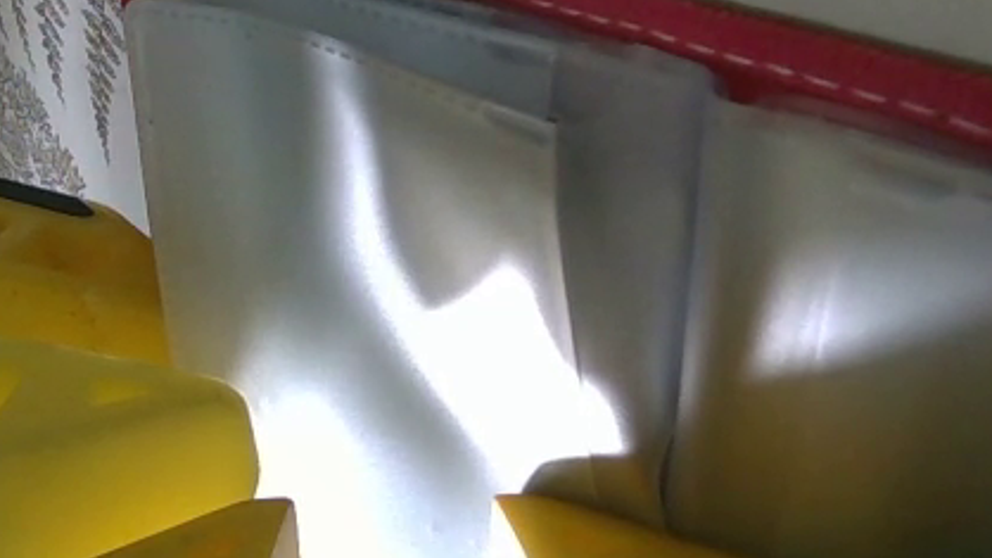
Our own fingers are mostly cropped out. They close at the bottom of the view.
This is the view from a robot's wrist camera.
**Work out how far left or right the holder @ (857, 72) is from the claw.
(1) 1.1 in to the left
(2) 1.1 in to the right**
(2) 1.1 in to the right

